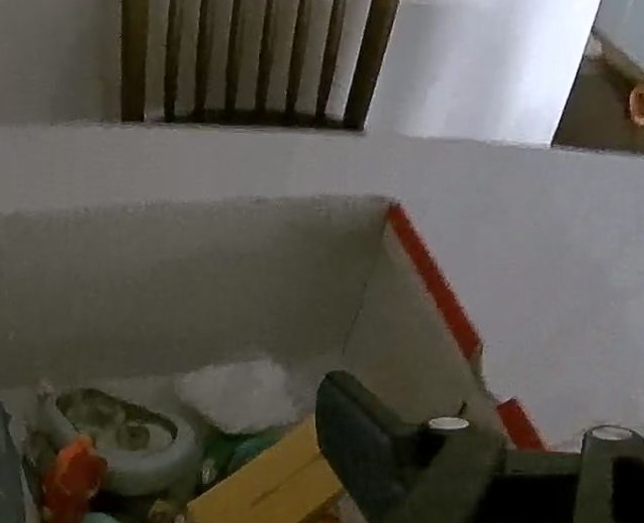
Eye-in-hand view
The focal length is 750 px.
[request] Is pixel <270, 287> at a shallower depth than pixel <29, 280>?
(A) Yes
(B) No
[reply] B
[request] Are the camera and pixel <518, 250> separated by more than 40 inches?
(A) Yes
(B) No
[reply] B
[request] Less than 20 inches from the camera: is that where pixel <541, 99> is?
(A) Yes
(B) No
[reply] B
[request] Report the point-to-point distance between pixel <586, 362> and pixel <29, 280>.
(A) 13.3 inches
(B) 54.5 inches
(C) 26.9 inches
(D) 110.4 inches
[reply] A
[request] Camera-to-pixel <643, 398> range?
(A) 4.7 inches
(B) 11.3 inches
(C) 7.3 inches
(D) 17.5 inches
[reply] D
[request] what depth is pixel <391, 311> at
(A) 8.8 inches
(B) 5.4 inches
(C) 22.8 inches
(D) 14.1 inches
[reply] D
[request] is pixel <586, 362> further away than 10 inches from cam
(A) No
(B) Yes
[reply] B
